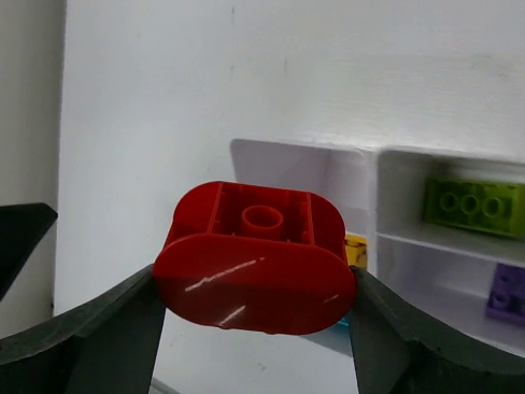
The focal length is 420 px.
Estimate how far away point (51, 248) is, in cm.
67.4
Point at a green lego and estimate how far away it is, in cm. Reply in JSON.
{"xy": [497, 208], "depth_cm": 27.0}
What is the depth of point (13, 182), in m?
0.62
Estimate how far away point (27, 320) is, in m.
0.68
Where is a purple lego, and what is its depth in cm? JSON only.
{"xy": [522, 291], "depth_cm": 26.2}
